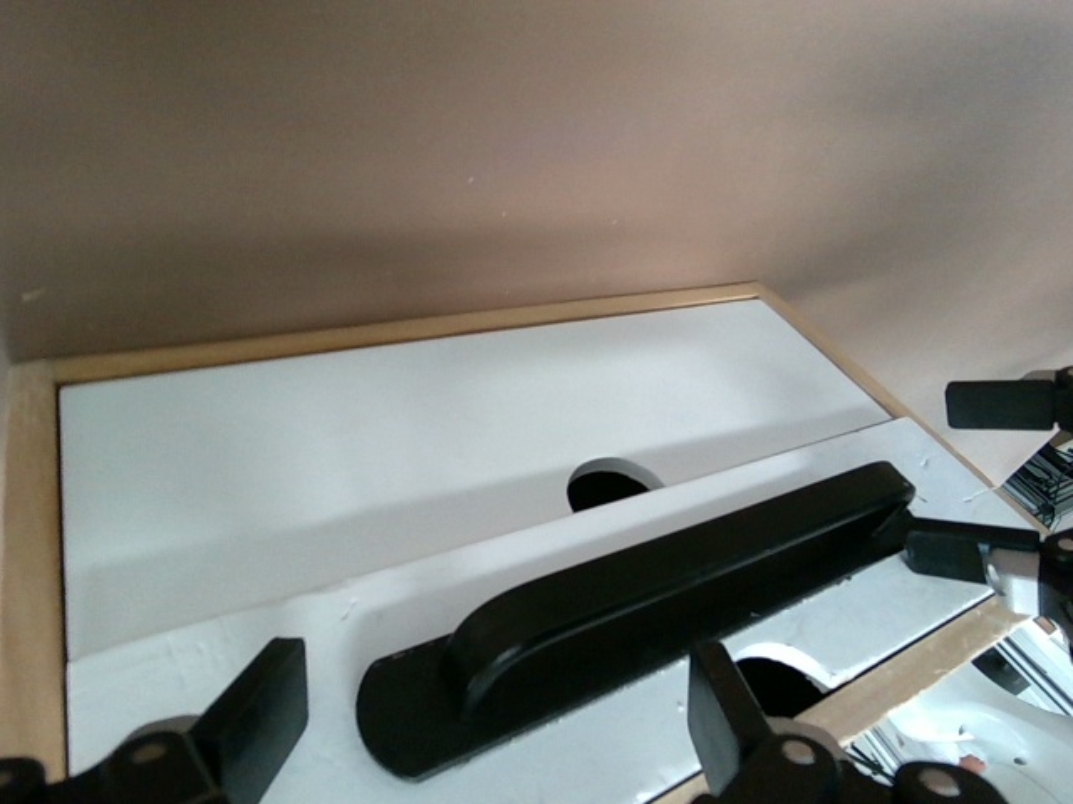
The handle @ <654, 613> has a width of 1.4 inches.
